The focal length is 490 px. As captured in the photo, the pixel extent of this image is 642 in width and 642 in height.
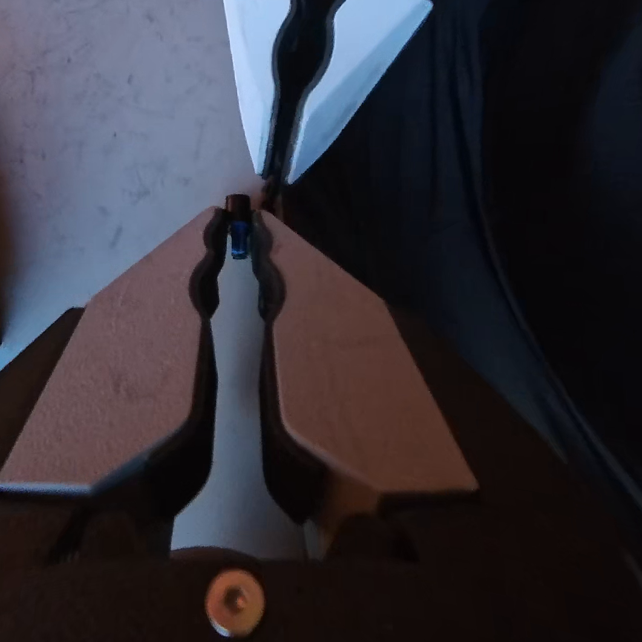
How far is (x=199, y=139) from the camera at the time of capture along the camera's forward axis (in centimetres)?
16.4

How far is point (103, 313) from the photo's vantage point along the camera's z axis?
88mm

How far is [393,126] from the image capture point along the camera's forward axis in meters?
0.260

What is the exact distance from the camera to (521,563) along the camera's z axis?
6.5cm

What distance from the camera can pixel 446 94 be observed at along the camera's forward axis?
0.249 meters

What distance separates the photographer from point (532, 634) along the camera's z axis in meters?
0.057

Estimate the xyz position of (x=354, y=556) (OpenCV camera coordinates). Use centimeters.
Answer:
(0.3, 2.7, 6.2)

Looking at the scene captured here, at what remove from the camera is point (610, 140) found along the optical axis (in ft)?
0.544

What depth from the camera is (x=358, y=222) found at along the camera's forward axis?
0.876ft

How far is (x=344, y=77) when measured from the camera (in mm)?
135
